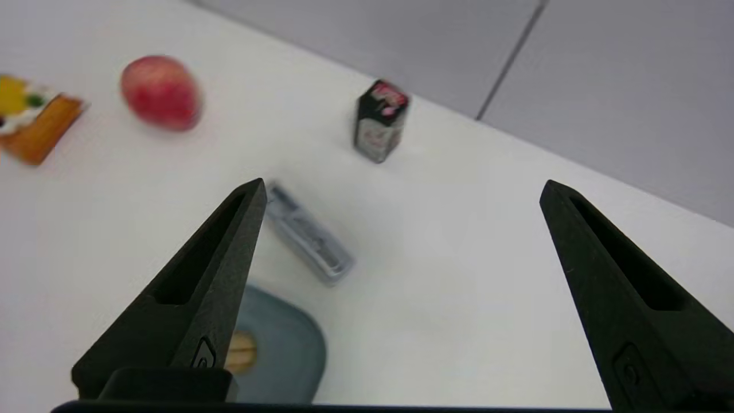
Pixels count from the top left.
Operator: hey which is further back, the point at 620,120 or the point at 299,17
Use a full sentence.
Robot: Comparing the point at 299,17 and the point at 620,120, the more distant object is the point at 299,17.
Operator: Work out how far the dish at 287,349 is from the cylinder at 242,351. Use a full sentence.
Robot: Between the dish at 287,349 and the cylinder at 242,351, the distance is 3.9 centimeters.
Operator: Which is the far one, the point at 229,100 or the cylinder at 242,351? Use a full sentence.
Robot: From the camera's viewpoint, the farther of the point at 229,100 and the cylinder at 242,351 is the point at 229,100.
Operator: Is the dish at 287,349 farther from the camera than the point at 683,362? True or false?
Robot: true
